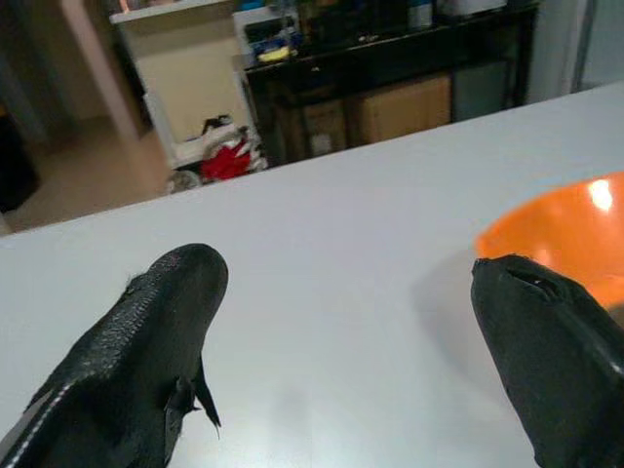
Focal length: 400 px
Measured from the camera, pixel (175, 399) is 2.9 inches away.
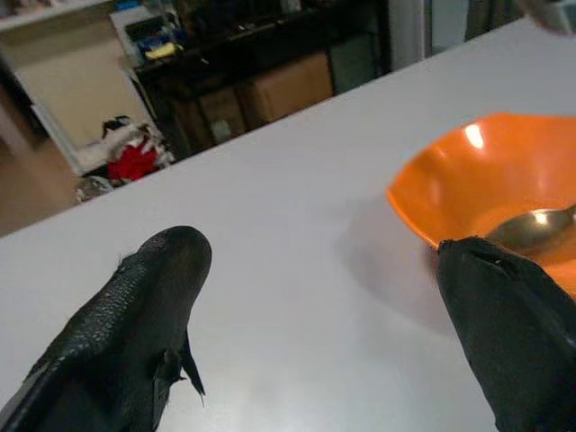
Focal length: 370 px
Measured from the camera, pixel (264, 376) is 9.7 inches away.
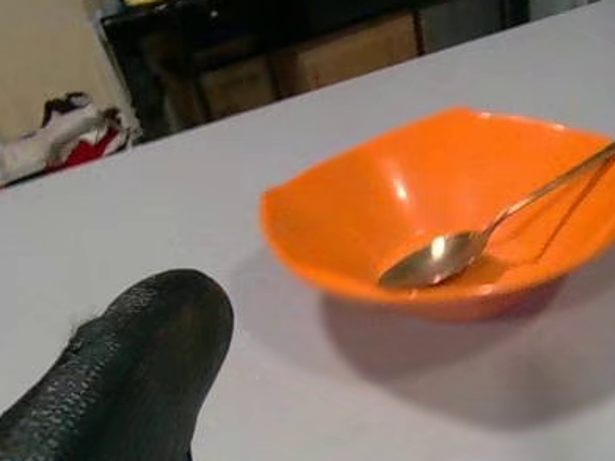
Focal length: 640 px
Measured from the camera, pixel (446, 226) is 14.6 inches away.
